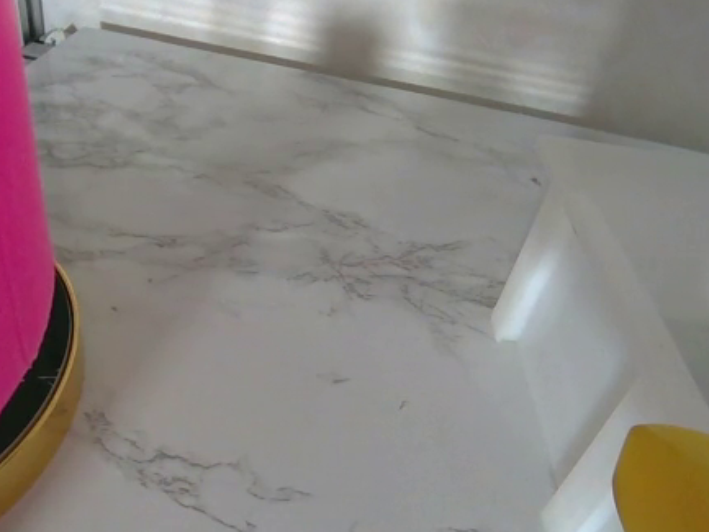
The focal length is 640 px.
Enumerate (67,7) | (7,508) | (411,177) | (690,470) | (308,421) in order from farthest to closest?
(67,7) → (411,177) → (308,421) → (7,508) → (690,470)

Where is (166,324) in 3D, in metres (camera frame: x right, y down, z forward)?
(-0.075, 0.024, 0.250)

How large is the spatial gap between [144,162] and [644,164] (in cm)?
23.8

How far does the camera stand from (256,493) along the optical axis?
0.204m

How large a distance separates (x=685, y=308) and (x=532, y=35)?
234 mm

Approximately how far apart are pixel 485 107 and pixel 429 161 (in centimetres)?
9.9

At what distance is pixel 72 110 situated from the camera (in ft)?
1.191

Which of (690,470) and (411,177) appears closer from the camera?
(690,470)

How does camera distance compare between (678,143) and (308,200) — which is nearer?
(308,200)

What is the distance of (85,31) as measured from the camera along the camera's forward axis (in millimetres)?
451

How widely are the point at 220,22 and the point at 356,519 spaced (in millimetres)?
386

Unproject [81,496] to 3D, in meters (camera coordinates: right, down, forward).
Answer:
(-0.084, 0.071, 0.190)

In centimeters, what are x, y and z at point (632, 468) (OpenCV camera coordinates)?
(3.9, 2.9, 9.6)

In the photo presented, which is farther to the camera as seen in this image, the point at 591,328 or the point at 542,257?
the point at 542,257

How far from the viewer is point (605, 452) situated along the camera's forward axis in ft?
0.604

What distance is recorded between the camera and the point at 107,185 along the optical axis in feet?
1.030

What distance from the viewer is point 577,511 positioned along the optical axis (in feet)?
0.649

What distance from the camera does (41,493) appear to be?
188 millimetres

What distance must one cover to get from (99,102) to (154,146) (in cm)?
6.2

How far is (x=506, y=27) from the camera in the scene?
44.6cm

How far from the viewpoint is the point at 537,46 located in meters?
0.453

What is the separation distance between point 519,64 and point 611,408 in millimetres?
327

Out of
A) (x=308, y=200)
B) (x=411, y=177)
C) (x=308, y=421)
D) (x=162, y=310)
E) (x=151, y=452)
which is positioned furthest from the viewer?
(x=411, y=177)
